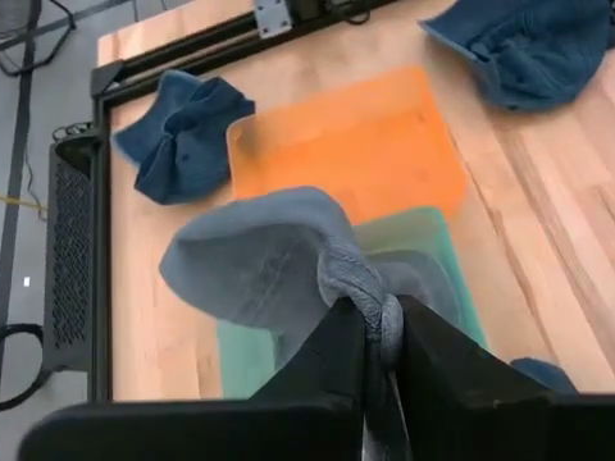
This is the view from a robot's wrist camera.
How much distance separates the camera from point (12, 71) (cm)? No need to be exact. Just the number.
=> 235
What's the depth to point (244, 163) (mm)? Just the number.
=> 549
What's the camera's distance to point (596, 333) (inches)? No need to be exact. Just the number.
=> 15
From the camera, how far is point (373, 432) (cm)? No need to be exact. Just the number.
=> 9
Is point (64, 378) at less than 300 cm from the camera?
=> Yes
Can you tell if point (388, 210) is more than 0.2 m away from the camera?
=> Yes
